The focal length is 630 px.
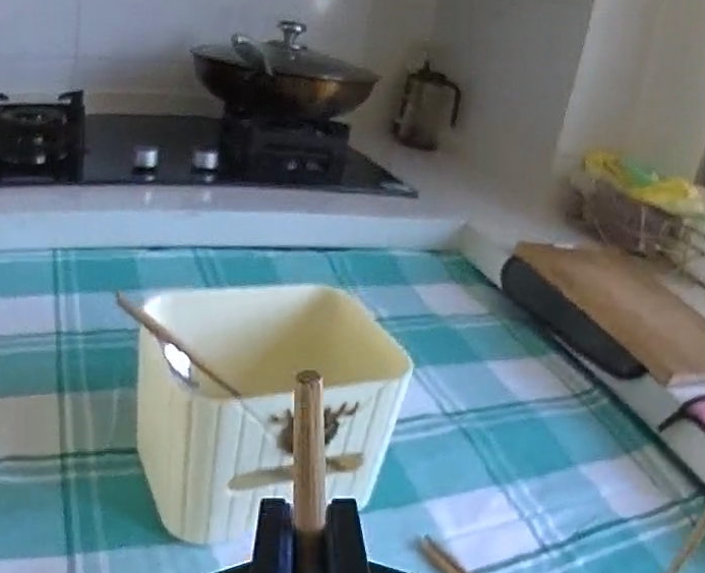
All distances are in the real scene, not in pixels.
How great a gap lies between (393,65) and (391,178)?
485mm

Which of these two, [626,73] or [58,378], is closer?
[58,378]

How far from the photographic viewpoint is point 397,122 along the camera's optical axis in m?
1.422

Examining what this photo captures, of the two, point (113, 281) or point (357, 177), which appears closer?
point (113, 281)

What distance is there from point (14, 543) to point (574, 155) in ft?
3.464

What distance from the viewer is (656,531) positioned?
1.602 feet

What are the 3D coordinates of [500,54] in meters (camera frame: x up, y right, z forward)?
(0.473, 0.302, 1.194)

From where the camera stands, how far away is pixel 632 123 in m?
1.107

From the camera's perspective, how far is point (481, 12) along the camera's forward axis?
4.050 feet

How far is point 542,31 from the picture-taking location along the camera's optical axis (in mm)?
1078

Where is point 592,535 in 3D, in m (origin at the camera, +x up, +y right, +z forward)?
(-0.204, 0.207, 0.474)

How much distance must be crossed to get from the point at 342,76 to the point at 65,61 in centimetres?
57.7

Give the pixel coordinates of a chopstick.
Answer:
(305, 459)

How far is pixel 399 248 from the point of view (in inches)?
35.79

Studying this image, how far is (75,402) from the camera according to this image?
0.484m

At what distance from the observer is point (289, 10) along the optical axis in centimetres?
124.9

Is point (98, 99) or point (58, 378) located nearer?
point (58, 378)

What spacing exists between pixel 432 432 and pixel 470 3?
1047mm
